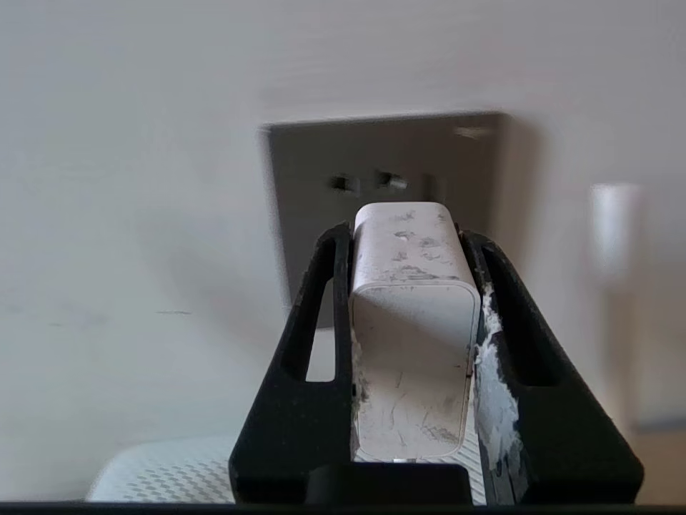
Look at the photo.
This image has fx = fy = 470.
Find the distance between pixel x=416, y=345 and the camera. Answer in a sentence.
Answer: Along the camera's viewing axis, pixel x=416, y=345 is 9.9 cm out.
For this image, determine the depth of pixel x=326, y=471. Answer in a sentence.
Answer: Relative to the camera, pixel x=326, y=471 sits at a depth of 6.0 cm.
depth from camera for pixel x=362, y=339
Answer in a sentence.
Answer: The camera depth at pixel x=362, y=339 is 9.9 cm.
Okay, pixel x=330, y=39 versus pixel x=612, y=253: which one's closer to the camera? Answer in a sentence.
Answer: Of pixel x=330, y=39 and pixel x=612, y=253, nearest the camera position is pixel x=330, y=39.
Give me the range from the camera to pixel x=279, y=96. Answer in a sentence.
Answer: Relative to the camera, pixel x=279, y=96 sits at a depth of 16.2 cm.
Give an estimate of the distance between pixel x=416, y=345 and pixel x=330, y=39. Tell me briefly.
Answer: Straight-line distance, pixel x=416, y=345 to pixel x=330, y=39: 10.9 cm.
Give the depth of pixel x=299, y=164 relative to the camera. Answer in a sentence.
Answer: The distance between the camera and pixel x=299, y=164 comes out to 16.8 cm.
